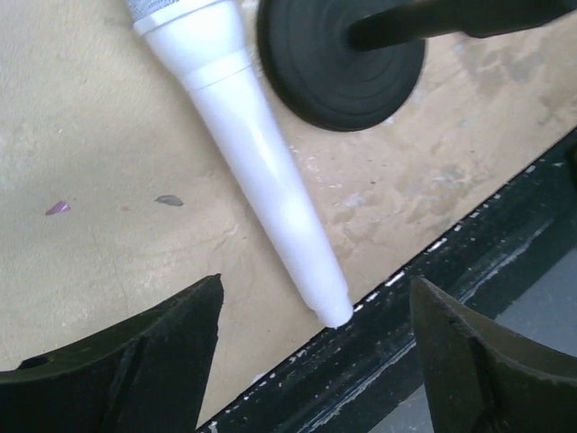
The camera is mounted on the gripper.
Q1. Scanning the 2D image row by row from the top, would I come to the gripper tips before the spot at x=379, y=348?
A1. yes

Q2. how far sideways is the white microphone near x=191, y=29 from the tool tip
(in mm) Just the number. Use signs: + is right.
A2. -53

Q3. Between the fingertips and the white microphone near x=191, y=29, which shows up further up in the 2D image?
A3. the white microphone near x=191, y=29

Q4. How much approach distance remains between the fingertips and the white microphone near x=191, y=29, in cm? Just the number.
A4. 8.9

